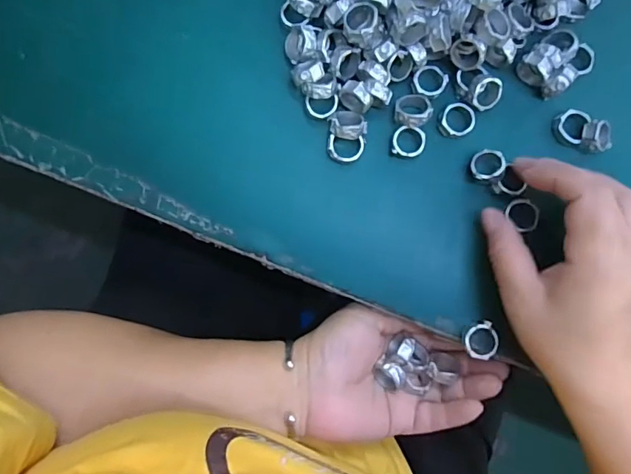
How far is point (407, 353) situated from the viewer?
0.32 m

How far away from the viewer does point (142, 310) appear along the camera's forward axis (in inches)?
18.23

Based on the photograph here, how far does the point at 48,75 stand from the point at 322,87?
0.17 m

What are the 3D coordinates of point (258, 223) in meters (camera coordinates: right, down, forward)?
(-0.036, -0.010, 0.301)

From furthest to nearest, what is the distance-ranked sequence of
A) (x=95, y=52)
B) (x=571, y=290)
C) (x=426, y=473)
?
(x=426, y=473), (x=95, y=52), (x=571, y=290)

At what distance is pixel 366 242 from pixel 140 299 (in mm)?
258

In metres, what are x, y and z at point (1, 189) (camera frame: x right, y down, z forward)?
(-0.667, -0.104, 0.995)

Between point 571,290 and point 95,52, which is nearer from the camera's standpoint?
point 571,290

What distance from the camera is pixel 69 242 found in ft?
3.56

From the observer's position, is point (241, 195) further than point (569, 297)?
Yes

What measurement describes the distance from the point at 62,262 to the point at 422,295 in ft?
3.31

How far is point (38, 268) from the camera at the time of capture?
107.0 centimetres

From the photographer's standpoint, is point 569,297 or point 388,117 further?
point 388,117

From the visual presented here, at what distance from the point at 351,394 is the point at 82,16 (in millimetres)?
291

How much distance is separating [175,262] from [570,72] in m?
0.37

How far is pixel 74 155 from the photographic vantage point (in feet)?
0.95

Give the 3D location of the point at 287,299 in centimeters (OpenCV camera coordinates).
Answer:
(-2.9, 6.0, 48.8)

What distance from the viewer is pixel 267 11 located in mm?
300

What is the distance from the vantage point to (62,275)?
1089mm

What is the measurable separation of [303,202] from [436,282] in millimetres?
98

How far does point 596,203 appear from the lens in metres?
0.24

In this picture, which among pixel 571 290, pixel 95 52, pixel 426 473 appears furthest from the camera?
pixel 426 473

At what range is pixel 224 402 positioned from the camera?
289 mm
